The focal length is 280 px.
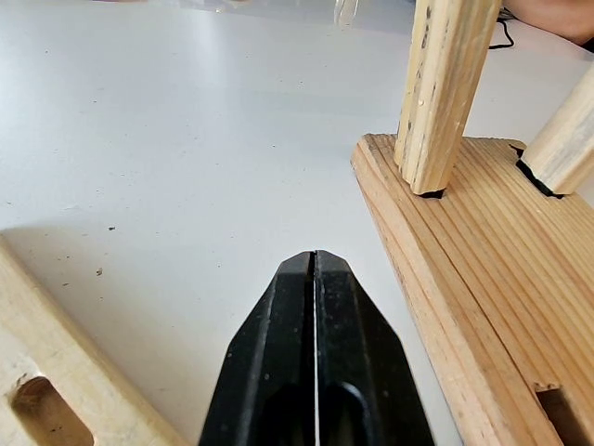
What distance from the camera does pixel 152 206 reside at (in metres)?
0.159

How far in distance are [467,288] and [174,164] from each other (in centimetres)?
18.2

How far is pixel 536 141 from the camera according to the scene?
0.177 meters

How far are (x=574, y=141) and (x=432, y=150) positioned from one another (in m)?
0.087

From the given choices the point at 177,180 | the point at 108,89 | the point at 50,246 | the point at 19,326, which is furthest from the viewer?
the point at 108,89

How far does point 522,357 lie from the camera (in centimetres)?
10.7

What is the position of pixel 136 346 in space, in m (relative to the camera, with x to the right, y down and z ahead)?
(-0.067, 0.042, 0.112)

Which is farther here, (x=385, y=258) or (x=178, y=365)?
(x=385, y=258)

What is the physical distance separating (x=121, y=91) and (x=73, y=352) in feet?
0.745

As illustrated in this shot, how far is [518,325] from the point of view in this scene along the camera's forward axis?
0.379 ft

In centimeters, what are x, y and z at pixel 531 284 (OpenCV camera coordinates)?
(10.4, 2.0, 13.1)

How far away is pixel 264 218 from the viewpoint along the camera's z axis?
0.541 ft

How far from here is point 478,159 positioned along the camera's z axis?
19.7cm

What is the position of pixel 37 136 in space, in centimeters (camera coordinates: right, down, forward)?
(-17.7, -6.9, 18.3)

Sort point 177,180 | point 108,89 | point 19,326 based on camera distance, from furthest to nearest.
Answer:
1. point 108,89
2. point 177,180
3. point 19,326

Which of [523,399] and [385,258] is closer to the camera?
[523,399]

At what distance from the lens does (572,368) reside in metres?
0.107

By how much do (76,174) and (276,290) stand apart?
0.167 metres

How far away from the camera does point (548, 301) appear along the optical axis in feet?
0.413

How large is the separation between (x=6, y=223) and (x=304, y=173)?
6.47 inches

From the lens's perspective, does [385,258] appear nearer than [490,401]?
No

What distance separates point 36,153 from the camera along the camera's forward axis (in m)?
0.173

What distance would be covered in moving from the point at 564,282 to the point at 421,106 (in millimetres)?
109
